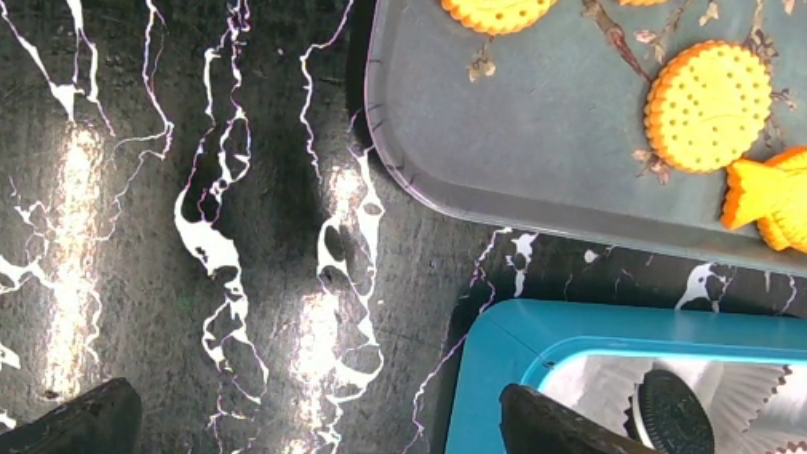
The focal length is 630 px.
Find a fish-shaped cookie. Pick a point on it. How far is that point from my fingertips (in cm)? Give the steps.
Where the fingertips would meet: pixel (323, 393), depth ≈ 14.9 cm
Fish-shaped cookie: pixel (788, 194), depth ≈ 24.7 cm
Ahead = object depth − fingertip depth = 24.7 − 14.9 = 9.8 cm
Right of the fingertips ≈ 18.5 cm
Down from the fingertips ≈ -6.7 cm
Distance = √(ahead² + right² + down²) = √(9.8² + 18.5² + (-6.7)²) = 22.0 cm
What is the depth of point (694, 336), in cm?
23.1
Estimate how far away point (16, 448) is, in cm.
9.6
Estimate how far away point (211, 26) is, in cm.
21.3
